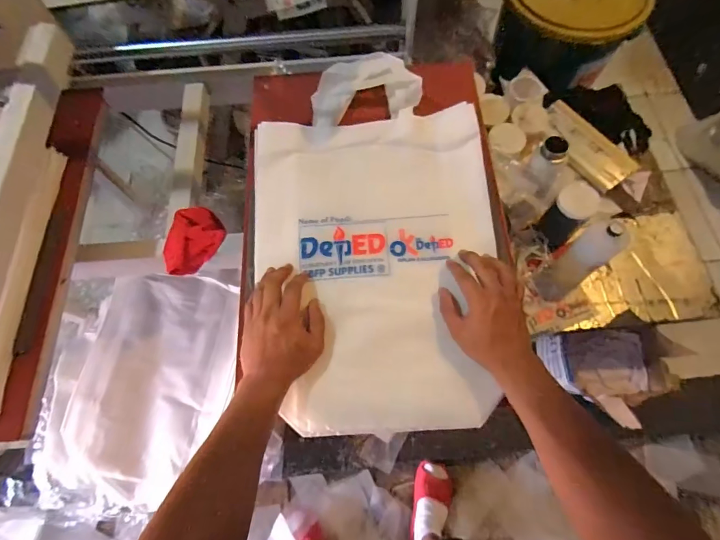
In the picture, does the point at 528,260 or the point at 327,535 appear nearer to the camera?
the point at 528,260

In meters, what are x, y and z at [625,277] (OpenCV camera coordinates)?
(0.699, 0.021, 1.017)

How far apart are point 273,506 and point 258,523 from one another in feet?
0.233

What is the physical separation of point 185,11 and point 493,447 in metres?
1.873

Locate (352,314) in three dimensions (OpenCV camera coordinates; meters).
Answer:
(-0.011, 0.063, 0.543)

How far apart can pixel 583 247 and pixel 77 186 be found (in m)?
1.065

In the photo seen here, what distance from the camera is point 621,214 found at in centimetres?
107.2

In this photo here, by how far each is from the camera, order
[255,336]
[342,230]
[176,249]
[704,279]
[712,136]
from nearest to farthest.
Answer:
[255,336], [342,230], [176,249], [704,279], [712,136]

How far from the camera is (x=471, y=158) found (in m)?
0.585

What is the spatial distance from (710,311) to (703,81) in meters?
1.188

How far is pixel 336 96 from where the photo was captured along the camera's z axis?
26.21 inches

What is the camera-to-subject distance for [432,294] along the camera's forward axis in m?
0.544

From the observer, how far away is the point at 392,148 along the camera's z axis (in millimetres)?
616

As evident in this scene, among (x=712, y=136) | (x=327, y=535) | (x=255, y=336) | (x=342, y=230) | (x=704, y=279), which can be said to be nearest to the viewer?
(x=255, y=336)

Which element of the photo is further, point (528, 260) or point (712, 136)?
point (712, 136)

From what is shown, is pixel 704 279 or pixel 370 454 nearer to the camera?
pixel 704 279

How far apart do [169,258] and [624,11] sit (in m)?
1.403

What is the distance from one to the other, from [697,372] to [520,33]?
1547 mm

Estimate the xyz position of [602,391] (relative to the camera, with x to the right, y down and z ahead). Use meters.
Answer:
(0.746, 0.373, 1.186)

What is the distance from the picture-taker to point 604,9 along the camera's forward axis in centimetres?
115.8

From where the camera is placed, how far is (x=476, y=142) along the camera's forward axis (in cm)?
58.3

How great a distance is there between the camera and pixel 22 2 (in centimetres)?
72.0

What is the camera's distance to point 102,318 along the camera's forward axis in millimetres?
945
